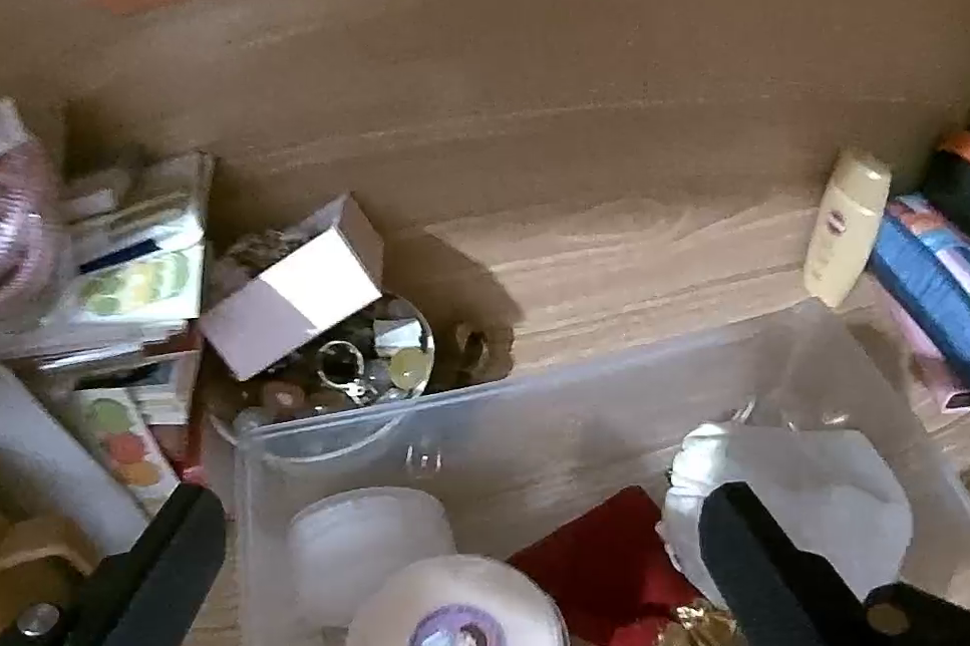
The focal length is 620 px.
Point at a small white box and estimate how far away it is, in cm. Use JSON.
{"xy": [305, 293], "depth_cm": 23.1}
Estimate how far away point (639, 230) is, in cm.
33.7
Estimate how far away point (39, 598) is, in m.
0.177
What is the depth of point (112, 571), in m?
0.078
